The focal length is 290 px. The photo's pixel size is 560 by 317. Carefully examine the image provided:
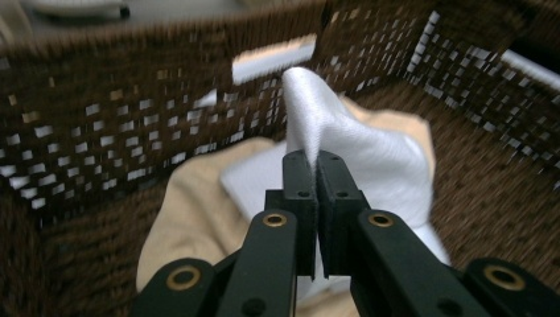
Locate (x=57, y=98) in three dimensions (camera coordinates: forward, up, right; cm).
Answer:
(14.6, 3.1, -11.5)

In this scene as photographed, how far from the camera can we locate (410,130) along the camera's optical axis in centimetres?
25.8

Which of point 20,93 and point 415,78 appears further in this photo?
point 415,78

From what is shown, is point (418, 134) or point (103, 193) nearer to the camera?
point (103, 193)

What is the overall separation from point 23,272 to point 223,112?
14.3 cm

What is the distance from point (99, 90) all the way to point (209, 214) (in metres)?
0.10

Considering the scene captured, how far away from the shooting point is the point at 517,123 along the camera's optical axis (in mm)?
264

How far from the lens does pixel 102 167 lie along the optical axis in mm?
187

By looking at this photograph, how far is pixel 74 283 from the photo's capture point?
16.6 cm

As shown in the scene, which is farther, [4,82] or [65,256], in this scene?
[65,256]

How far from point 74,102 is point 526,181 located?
1.128 ft

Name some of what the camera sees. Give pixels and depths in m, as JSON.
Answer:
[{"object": "beige cloth", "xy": [192, 211], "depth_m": 0.194}, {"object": "white cloth", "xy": [344, 132], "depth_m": 0.122}]

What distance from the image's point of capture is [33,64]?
0.432ft

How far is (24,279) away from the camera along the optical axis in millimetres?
139

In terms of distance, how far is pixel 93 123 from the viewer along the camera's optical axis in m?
0.17

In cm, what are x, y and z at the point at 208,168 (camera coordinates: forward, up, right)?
(21.4, -0.7, -5.4)

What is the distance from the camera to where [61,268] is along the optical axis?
170 mm

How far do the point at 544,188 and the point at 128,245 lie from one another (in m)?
0.33
